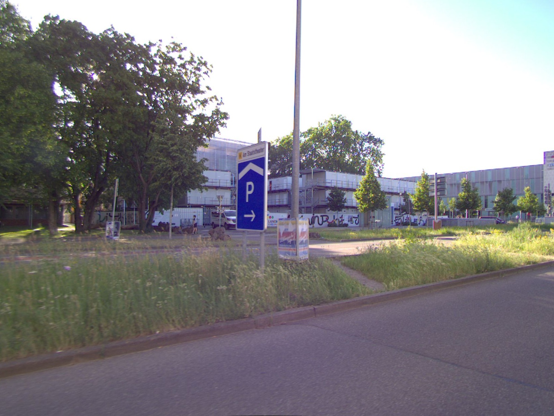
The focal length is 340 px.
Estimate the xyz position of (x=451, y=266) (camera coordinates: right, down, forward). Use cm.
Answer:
(386, 124, 762)

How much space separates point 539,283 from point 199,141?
69.6 ft

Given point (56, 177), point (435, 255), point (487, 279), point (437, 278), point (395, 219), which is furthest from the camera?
point (395, 219)

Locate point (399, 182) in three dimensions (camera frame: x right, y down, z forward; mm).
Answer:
(23822, -4776, 67239)

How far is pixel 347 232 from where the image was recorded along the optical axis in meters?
23.9

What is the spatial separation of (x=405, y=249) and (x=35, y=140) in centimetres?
2390

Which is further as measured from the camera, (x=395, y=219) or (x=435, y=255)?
(x=395, y=219)

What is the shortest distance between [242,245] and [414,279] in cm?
1106

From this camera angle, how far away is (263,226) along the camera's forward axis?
19.0 ft

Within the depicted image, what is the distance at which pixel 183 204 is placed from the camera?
53.3 meters

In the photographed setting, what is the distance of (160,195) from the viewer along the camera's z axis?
26350 millimetres

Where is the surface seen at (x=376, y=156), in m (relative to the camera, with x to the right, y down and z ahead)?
(21.46, -10.73, 74.29)

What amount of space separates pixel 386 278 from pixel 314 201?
46062 mm

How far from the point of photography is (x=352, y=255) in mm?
9914

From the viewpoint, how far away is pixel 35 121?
757 inches

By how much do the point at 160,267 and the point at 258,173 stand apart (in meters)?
2.38

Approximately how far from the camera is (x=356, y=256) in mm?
9723

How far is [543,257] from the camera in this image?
998 centimetres

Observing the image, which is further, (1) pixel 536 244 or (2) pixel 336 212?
(2) pixel 336 212

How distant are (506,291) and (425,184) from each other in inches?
1297

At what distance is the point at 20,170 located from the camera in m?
19.6

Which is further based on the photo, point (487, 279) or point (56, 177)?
point (56, 177)

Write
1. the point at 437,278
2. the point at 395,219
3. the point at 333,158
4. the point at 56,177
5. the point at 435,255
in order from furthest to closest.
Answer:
the point at 333,158
the point at 395,219
the point at 56,177
the point at 435,255
the point at 437,278
